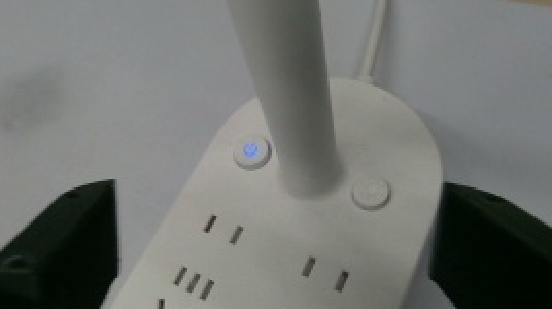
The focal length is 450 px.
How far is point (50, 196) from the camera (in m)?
0.26
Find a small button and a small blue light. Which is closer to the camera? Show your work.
Small button: at (371, 188), depth ≈ 17.2 cm
Small blue light: at (250, 149), depth ≈ 19.7 cm
Compare the depths: 17.2 < 19.7
Closer: small button
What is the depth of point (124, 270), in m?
0.22
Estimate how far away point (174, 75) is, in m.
0.28
